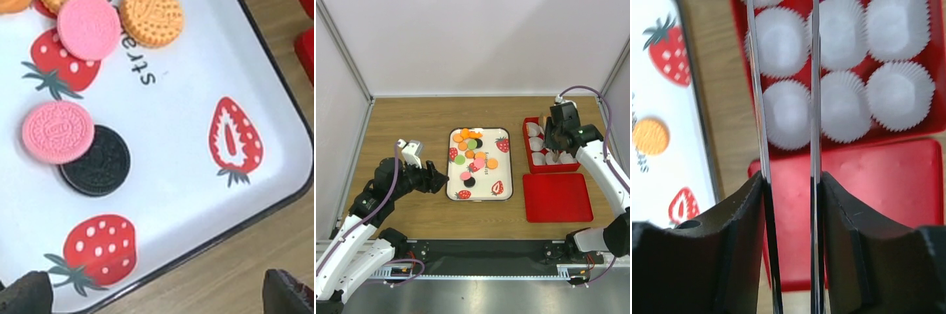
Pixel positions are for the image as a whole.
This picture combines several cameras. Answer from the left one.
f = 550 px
Prompt: What's the distance to the tray near (171, 102) from the camera position, in inches?
Response: 15.9 inches

Prompt: the depth at point (88, 255), in inches?
Response: 13.5 inches

Prompt: Next, the distance between point (223, 289) and the tray near (171, 102). [inches]
Response: 5.5 inches

Prompt: When you look at this photo, can you tell me which of the two, point (26, 178) or point (200, 19), is positioned farther away from the camera that took it?
Response: Point (200, 19)

